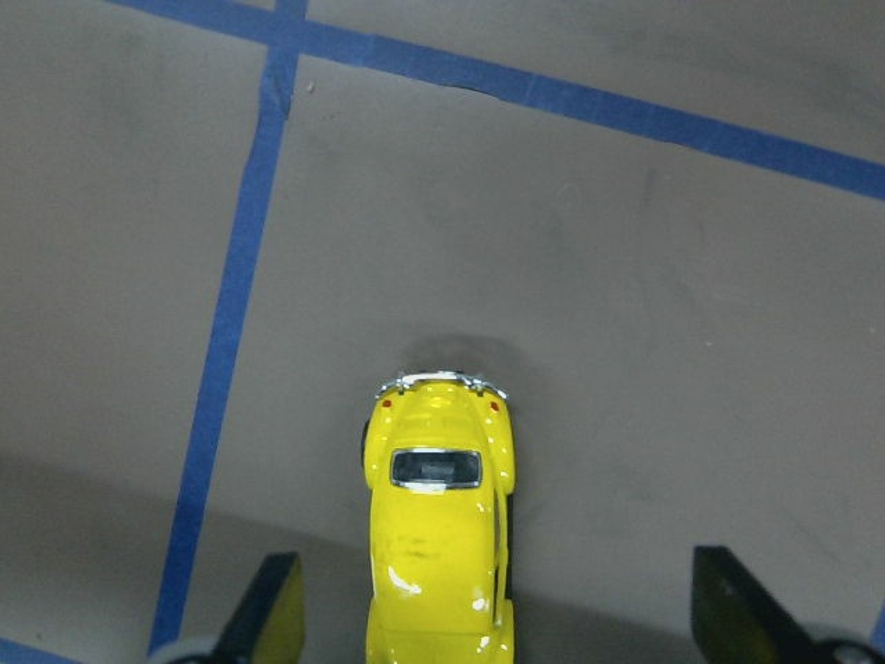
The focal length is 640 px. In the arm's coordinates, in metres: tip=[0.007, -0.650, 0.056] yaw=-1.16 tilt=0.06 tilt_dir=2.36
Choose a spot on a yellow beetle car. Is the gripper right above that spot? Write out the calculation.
Yellow beetle car: pixel (437, 439)
Spot straight below the gripper: (493, 526)
Offset right in the picture ≈ -0.016 m
Offset up in the picture ≈ 0.024 m
Picture right, in the arm's axes = (cos(yaw), sin(yaw)) = (cos(-1.16), sin(-1.16)) = (0.399, -0.917)
Picture up, in the arm's axes = (-sin(yaw), cos(yaw)) = (0.917, 0.399)
Move = offset right * picture right + offset up * picture up = -0.016 * (0.399, -0.917) + 0.024 * (0.917, 0.399) = (0.016, 0.024) m
New position = tip + move = (0.007, -0.650) + (0.016, 0.024) = (0.023, -0.626) m
Distance to move = sqrt(0.016^2 + 0.024^2) = 0.029 m
Lined up (within 0.02 m)? 0.029 >= 0.02, so no
